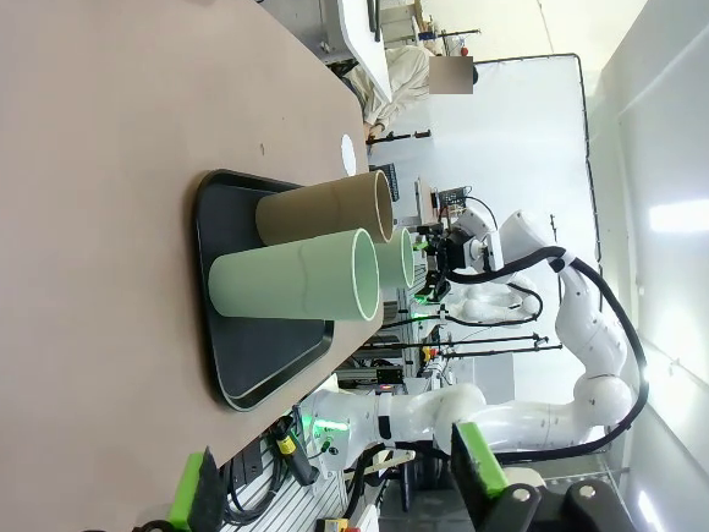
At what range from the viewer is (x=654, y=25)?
2.133 meters

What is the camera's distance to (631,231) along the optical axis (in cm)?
337.2

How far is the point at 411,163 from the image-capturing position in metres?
3.514

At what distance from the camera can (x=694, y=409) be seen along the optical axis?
218.5cm

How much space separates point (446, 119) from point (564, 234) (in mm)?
1337

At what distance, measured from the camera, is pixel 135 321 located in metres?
0.331

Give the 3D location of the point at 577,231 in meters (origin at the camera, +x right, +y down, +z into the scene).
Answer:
(1.841, -0.289, 3.339)

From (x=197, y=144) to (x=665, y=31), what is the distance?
2.989 metres

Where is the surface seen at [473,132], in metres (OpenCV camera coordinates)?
(0.953, -1.065, 3.350)

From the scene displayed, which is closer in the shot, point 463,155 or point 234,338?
point 234,338

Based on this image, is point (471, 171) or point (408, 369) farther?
point (471, 171)

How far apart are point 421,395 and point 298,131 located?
634 mm

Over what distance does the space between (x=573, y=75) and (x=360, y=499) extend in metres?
3.424

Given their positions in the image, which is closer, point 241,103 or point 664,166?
point 241,103

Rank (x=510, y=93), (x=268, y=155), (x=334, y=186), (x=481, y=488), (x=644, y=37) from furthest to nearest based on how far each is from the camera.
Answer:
(x=510, y=93) → (x=644, y=37) → (x=268, y=155) → (x=334, y=186) → (x=481, y=488)

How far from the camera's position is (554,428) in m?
0.823

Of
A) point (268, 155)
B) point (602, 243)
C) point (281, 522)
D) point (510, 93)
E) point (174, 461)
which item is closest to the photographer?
point (174, 461)

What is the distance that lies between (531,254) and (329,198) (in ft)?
1.814

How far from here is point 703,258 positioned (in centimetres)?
211.9

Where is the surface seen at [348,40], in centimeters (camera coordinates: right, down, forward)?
(-1.3, -63.7, 114.6)

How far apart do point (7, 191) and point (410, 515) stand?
4206mm

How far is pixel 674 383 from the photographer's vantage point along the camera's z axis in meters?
2.540

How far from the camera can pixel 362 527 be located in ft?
3.484
